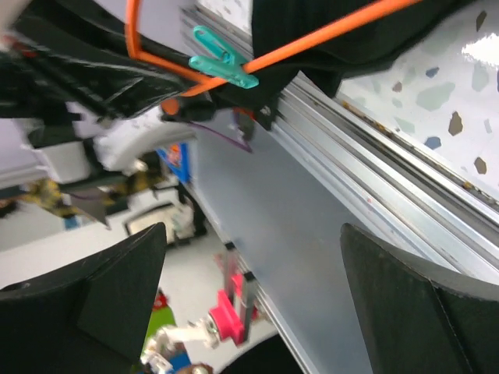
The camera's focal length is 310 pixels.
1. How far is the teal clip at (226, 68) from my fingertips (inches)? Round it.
about 5 in
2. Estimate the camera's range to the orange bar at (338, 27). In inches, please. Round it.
about 7 in
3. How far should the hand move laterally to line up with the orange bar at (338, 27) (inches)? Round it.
2 in to the right
